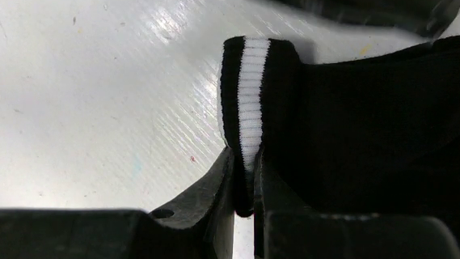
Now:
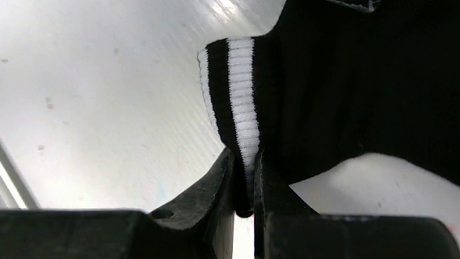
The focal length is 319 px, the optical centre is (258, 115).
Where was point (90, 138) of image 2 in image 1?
[50, 121]
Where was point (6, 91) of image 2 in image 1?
out of view
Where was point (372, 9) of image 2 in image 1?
moved
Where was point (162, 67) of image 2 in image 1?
[128, 30]
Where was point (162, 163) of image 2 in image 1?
[136, 133]
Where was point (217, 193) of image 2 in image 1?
on the gripper
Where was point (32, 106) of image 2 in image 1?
out of view
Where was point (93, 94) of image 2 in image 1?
[50, 71]
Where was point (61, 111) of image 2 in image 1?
[12, 97]
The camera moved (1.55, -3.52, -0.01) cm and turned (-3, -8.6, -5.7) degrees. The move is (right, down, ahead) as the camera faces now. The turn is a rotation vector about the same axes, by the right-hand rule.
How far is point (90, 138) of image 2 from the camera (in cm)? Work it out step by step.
Same point in image 1: (50, 121)
Lens distortion: small
With the camera's turn undone = (50, 121) rotated by (3, 8.6, 5.7) degrees = (113, 88)
Shift in y = 88 - 138 = -50 px
Pixels from centre = 88 - 115 = -27 px
Depth = (focal length · move down - pixels from centre · move ahead) / shift = (319 · (-3.52) - (-27) · (-0.01)) / (-50) = (-1122.88 - 0.27) / (-50) = -1123.15 / (-50) = 22.5 cm
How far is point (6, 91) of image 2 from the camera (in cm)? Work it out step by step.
Same point in image 1: out of view, so can't triangulate
Estimated depth ≈ 26.0 cm
